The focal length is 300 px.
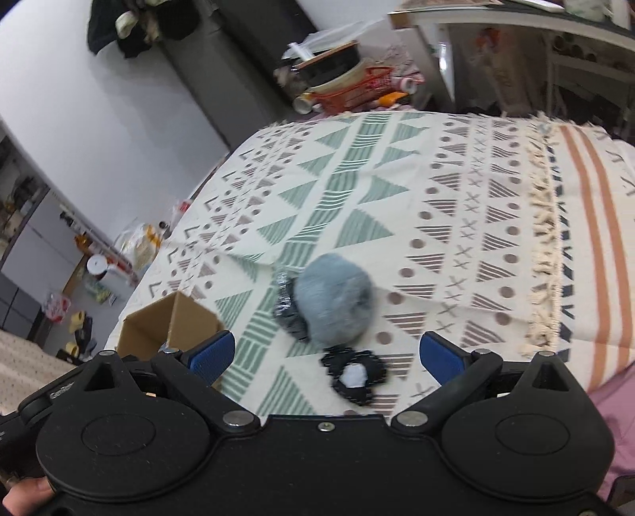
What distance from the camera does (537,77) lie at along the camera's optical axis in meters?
0.529

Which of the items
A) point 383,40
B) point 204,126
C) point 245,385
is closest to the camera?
point 245,385

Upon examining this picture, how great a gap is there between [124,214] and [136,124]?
47.6 cm

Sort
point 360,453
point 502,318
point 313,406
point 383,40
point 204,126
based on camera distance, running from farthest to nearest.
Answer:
point 204,126
point 383,40
point 313,406
point 502,318
point 360,453

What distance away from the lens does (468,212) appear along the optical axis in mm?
358

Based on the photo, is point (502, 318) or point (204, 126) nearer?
point (502, 318)

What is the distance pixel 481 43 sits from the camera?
1.877 feet

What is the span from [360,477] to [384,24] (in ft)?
2.776

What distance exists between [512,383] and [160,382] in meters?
0.109

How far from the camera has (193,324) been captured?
35.1 centimetres

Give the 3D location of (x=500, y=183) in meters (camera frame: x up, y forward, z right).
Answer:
(0.111, 0.358, 0.246)

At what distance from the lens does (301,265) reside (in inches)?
15.83

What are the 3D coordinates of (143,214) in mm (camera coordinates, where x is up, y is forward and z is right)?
(243, 1330, -960)

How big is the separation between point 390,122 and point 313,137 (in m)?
0.175

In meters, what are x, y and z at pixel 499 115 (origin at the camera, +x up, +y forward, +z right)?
(0.431, 0.691, 0.513)

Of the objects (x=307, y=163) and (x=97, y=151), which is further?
(x=97, y=151)

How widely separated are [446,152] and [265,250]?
334mm

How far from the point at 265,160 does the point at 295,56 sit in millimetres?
334

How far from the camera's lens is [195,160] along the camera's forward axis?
60.63 inches

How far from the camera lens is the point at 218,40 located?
64.9 centimetres

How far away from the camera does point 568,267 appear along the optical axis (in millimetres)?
252

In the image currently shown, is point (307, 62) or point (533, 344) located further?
point (307, 62)

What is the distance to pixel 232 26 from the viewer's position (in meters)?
0.585
